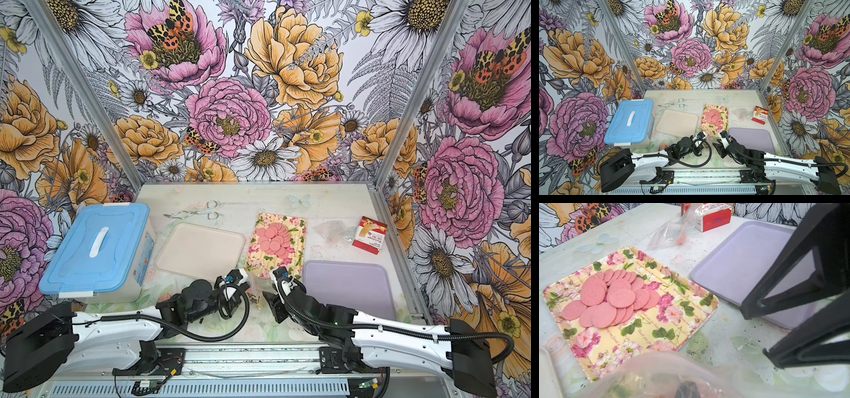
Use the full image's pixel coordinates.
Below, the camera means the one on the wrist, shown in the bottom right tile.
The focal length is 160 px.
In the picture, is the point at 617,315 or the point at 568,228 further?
the point at 568,228

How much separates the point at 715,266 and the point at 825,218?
0.892 ft

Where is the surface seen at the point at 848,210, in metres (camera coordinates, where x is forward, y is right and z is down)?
(0.093, 0.085, -0.046)

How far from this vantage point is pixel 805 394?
0.193 meters

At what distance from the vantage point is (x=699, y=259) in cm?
39.6

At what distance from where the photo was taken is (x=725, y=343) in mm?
244

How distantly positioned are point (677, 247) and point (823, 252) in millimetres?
369

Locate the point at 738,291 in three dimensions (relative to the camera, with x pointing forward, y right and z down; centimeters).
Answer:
(31.1, 8.1, -1.5)

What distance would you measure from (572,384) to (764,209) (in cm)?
67.6

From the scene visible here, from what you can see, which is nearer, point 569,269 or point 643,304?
point 643,304

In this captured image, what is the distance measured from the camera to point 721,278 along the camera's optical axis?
0.338m

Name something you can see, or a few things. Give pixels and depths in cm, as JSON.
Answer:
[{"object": "red carton", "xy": [712, 214], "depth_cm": 46.8}]

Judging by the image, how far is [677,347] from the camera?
0.239 meters

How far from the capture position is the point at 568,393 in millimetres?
204

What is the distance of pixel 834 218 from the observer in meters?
0.099

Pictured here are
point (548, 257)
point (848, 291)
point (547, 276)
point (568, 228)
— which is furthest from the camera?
point (568, 228)

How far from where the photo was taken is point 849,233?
0.100 m

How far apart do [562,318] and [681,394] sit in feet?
0.990
